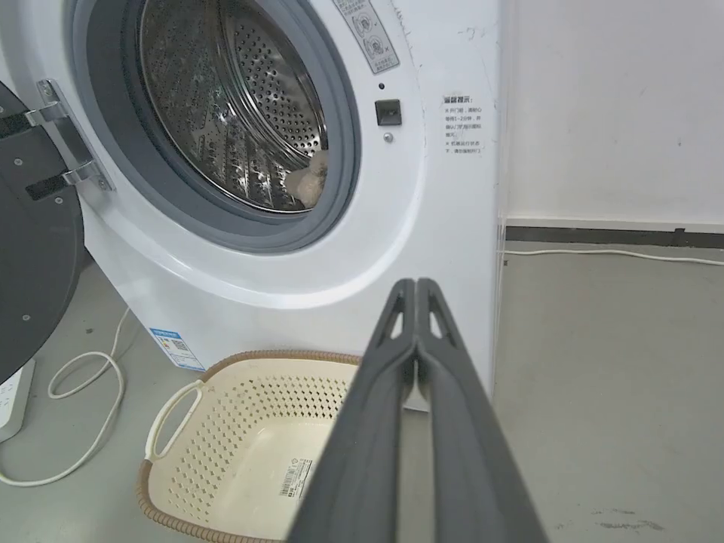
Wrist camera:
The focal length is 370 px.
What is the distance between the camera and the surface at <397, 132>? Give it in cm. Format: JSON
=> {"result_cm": 33.2}
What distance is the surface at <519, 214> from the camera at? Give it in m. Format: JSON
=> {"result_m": 0.881}
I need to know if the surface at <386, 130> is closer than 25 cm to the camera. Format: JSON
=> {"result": false}
